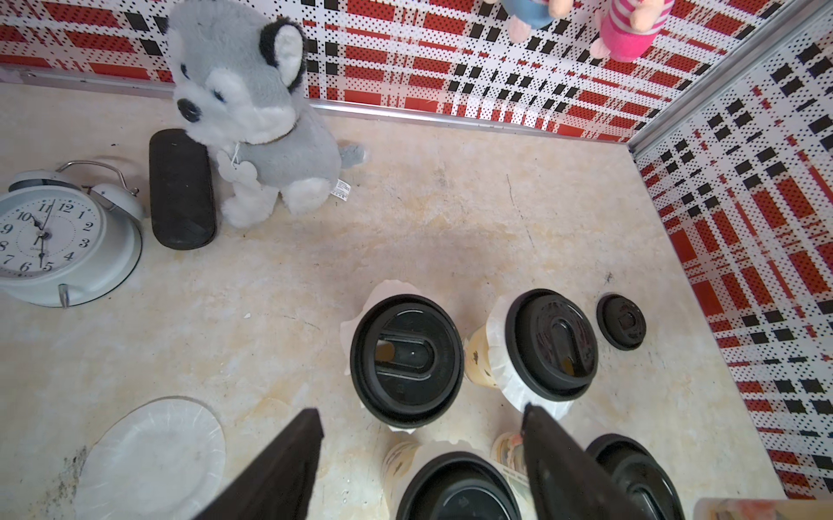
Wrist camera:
- the white alarm clock forward distance from tips along the gripper's axis: 18.9 centimetres
- EE-frame delta to the grey plush dog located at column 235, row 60: left by 15.3 centimetres, then up by 11.5 centimetres, then forward by 22.2 centimetres
- the black lid located at column 406, row 351 horizontal offset from tool tip: left by 1.1 centimetres
- left/right shift for the white alarm clock: left by 34.3 centimetres
- remaining fingertip advance to the black lid located at column 406, row 351: 9.9 centimetres
